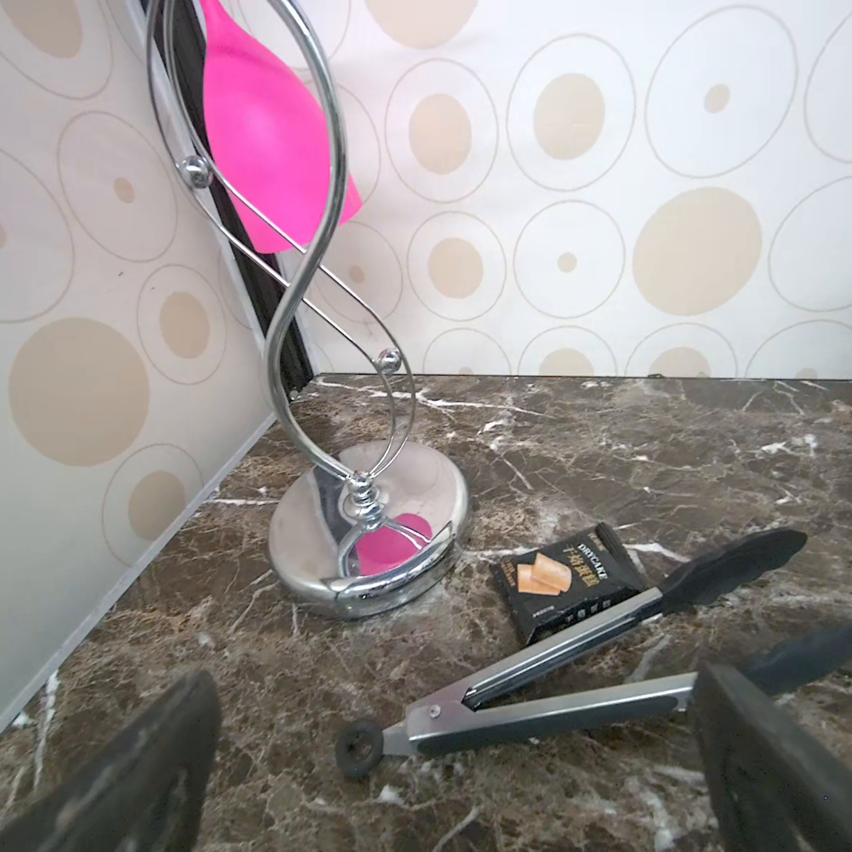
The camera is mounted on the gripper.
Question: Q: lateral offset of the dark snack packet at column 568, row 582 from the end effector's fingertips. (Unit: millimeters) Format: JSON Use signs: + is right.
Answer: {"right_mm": 64}

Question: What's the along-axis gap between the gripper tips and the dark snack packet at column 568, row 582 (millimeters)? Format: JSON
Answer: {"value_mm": 143}

